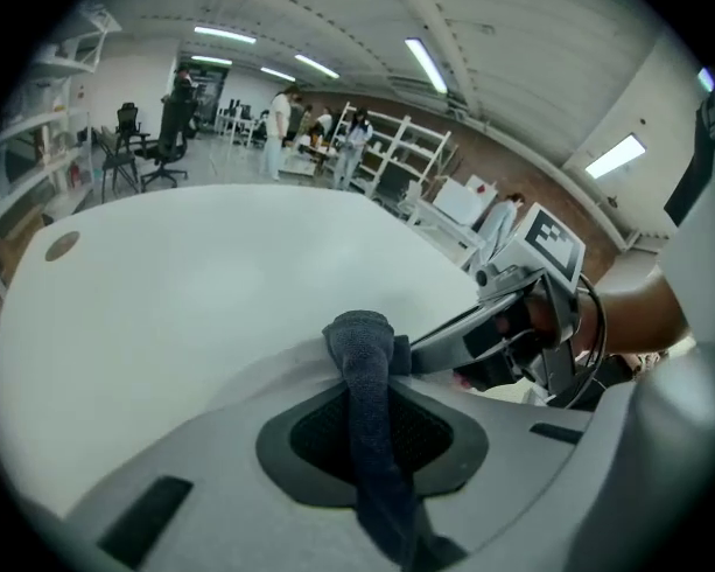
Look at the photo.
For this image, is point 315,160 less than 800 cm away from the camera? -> Yes
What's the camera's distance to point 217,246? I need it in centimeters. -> 17.6 cm
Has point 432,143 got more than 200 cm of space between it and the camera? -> Yes
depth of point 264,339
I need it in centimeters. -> 14.0 cm
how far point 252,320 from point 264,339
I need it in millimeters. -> 21 mm
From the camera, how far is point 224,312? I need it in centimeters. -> 13.7 cm
